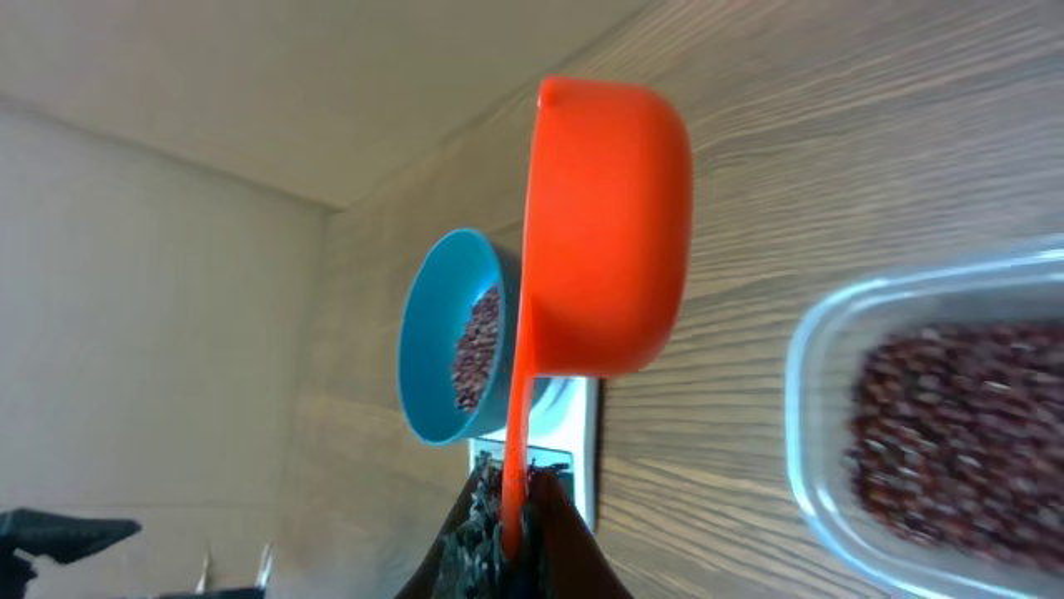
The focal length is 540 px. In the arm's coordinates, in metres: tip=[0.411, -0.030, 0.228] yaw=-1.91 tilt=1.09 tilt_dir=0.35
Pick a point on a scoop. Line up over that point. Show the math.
Scoop: pixel (607, 233)
Where the gripper would land: (912, 489)
Error right in the picture ≈ 0.021 m, after correcting for the viewing angle (in raw pixels, the point is left of the landing spot)
Error up in the picture ≈ 0.042 m
Picture right, in the arm's axes = (cos(yaw), sin(yaw)) = (cos(-1.91), sin(-1.91)) = (-0.333, -0.943)
Picture up, in the arm's axes = (-sin(yaw), cos(yaw)) = (0.943, -0.333)
Move = error right * picture right + error up * picture up = 0.021 * (-0.333, -0.943) + 0.042 * (0.943, -0.333) = (0.033, -0.034) m
New position = tip + move = (0.411, -0.030) + (0.033, -0.034) = (0.444, -0.064) m
Distance to move = sqrt(0.033^2 + (-0.034)^2) = 0.047 m
Lined up to begin with (within 0.02 m)? 0.047 >= 0.02, so no
